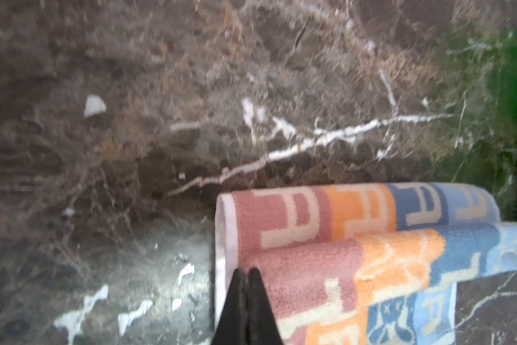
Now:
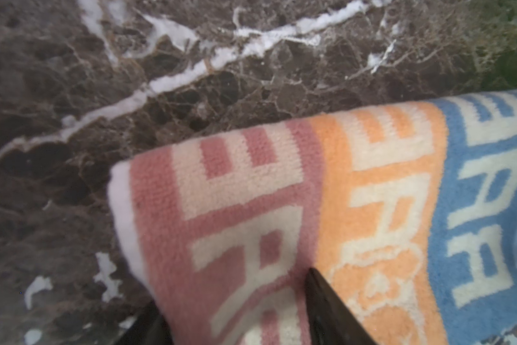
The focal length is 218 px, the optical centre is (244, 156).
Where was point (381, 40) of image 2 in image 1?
[385, 143]
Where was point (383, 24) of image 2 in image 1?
[387, 134]
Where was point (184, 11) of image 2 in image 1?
[292, 117]
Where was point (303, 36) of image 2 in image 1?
[347, 136]
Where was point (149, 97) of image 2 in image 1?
[267, 162]
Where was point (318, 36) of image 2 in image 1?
[354, 138]
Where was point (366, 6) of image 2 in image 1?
[379, 124]
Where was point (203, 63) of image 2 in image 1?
[296, 146]
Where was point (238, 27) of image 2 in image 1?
[316, 128]
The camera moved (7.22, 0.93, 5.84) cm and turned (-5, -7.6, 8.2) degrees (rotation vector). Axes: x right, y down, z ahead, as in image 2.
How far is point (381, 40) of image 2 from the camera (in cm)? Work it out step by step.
Same point in image 1: (385, 143)
Lens distortion: small, but non-square pixels can throw off triangulation
Depth ≈ 11.0 cm
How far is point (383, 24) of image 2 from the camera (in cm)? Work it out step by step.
Same point in image 1: (387, 134)
Lens distortion: small, but non-square pixels can throw off triangulation
Depth ≈ 10.9 cm
